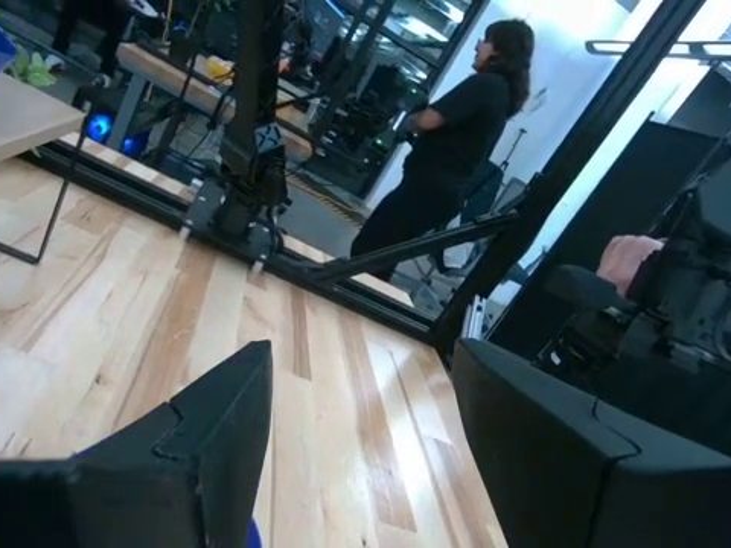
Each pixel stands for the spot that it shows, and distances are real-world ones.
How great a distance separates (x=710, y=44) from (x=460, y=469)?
4024 mm

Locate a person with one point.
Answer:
[457, 139]

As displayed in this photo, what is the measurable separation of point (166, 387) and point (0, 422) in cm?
12.6

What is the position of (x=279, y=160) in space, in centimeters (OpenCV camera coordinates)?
(-11.2, -14.6, 63.1)

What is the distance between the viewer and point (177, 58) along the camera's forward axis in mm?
2081

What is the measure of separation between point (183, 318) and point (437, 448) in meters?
0.31

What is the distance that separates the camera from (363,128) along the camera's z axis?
3539 millimetres

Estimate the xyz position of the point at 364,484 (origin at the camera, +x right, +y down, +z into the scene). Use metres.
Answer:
(-0.002, 0.185, 0.431)

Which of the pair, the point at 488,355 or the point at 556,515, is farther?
the point at 488,355

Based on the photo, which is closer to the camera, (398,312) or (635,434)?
(635,434)

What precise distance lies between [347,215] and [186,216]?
9.498 ft

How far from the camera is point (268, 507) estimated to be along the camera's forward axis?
35.2 centimetres

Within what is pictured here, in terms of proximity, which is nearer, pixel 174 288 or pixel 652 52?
pixel 174 288

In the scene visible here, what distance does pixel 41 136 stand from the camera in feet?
1.05

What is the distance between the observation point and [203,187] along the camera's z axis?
2.190 feet

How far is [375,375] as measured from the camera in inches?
24.29

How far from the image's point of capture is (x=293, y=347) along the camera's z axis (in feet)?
1.85

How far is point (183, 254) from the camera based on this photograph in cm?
61.4
